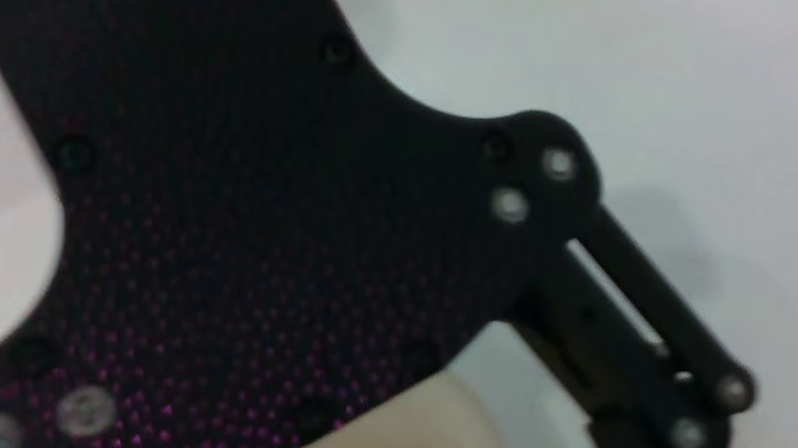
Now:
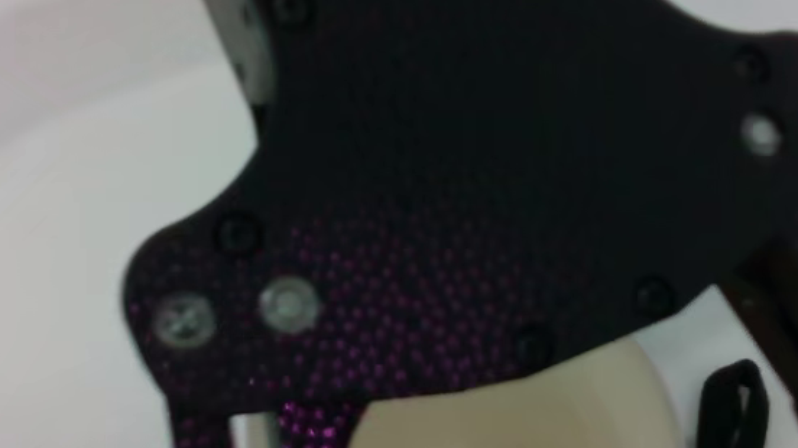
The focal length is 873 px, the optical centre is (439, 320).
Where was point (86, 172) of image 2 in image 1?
[10, 271]
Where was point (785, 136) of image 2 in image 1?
[532, 202]
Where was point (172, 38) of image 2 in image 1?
hidden
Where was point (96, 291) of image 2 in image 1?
hidden
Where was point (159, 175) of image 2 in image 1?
hidden
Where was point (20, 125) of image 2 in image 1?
out of view
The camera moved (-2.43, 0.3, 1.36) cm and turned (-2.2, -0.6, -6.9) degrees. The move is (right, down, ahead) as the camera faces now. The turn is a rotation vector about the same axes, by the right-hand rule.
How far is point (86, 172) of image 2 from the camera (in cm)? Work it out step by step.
Same point in image 1: (10, 271)
Lens distortion: small
Without the rotation = (10, 271) rotated by (2.2, 0.6, 6.9) degrees = (31, 187)
Shift in x = 31 - 86 = -55 px
Pixels from centre = 31 - 439 = -408 px
Depth = (focal length * move right - pixels from centre * move ahead) / shift = (873 * (-2.43) - (-408) * 1.36) / (-55) = (-2121.39 - (-554.88)) / (-55) = -1566.51 / (-55) = 28.5 cm
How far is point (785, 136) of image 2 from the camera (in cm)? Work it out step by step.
Same point in image 1: (532, 202)
Lens distortion: small
Without the rotation = (532, 202) rotated by (2.2, 0.6, 6.9) degrees = (557, 180)
Shift in x = 557 - 785 = -228 px
Pixels from centre = 557 - 439 = 118 px
Depth = (focal length * move right - pixels from centre * move ahead) / shift = (873 * (-2.43) - 118 * 1.36) / (-228) = (-2121.39 - 160.48) / (-228) = -2281.87 / (-228) = 10.0 cm
